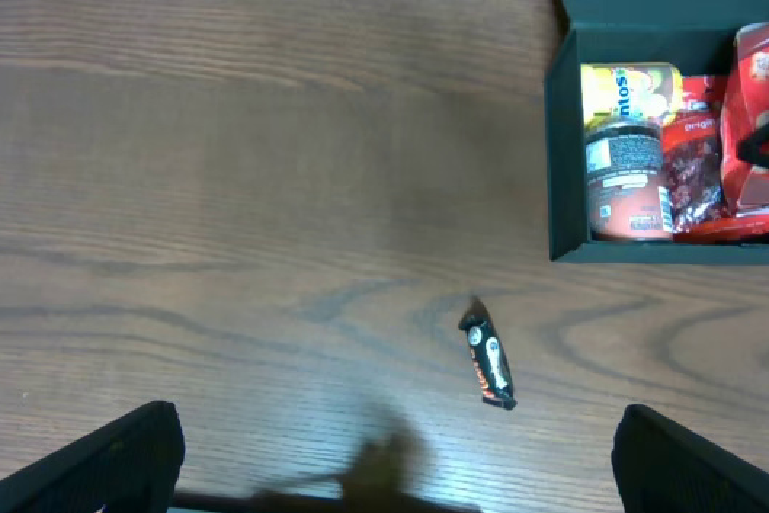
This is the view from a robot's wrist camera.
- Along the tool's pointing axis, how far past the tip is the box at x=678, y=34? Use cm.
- about 35.0cm
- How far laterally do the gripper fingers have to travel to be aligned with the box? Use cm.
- 23.0cm right
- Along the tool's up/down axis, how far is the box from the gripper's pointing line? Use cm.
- 7.1cm up
